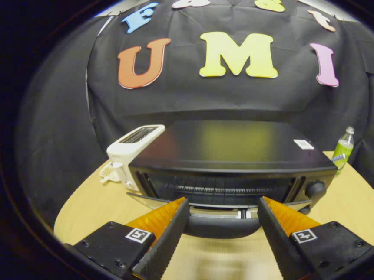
**Question:** Checking: how far is the toaster oven located at <232, 162> from my camera right now?
[1] 172 millimetres [2] 79 millimetres
**Answer:** 1

**Question:** For this photo, is the spot at pixel <290, 92> or the spot at pixel <245, 244> closer to the camera?
[1] the spot at pixel <245, 244> [2] the spot at pixel <290, 92>
**Answer:** 1

**Question:** How far is the spot at pixel <334, 145> from where the picture was taken?
[1] 1835 millimetres [2] 243 millimetres [3] 477 millimetres [4] 936 millimetres
**Answer:** 3

**Question:** Calculate the distance from the toaster oven located at <232, 162> to the spot at pixel <245, 244>.
[1] 690 millimetres [2] 381 millimetres [3] 210 millimetres [4] 1250 millimetres
**Answer:** 3

**Question:** Quick check: how far is the spot at pixel <334, 145> from the spot at pixel <208, 101>?
[1] 399 millimetres [2] 767 millimetres [3] 207 millimetres
**Answer:** 2

**Question:** How far does the camera sit from the spot at pixel <208, 101>?
[1] 325 millimetres [2] 578 millimetres
**Answer:** 2

**Question:** I'd like to know which is nearer the camera: the spot at pixel <270, 97> or the spot at pixel <290, 195>.
[1] the spot at pixel <270, 97> [2] the spot at pixel <290, 195>
**Answer:** 2

**Question:** Give me the depth of the spot at pixel <248, 55>.
[1] 158 millimetres [2] 276 millimetres [3] 483 millimetres
**Answer:** 3

